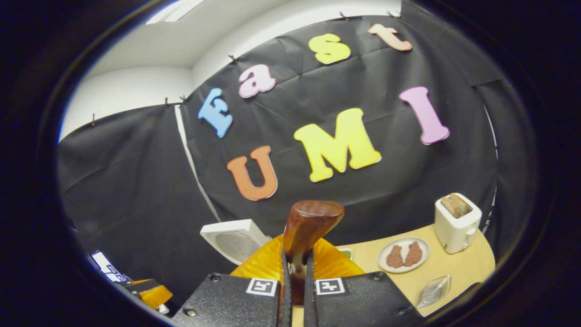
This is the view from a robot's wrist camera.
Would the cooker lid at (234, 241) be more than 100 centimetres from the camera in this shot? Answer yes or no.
No
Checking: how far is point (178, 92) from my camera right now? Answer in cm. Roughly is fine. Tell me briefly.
Roughly 111 centimetres from the viewpoint.
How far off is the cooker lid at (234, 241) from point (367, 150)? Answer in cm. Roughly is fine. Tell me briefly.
Just about 68 centimetres.
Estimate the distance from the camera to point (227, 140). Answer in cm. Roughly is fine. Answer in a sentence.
It's roughly 94 centimetres from the lens.
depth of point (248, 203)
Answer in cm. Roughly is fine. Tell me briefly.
93 centimetres.
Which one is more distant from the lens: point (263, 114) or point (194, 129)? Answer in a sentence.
The more distant is point (194, 129).
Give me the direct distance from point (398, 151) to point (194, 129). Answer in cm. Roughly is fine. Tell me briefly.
Looks like 131 centimetres.
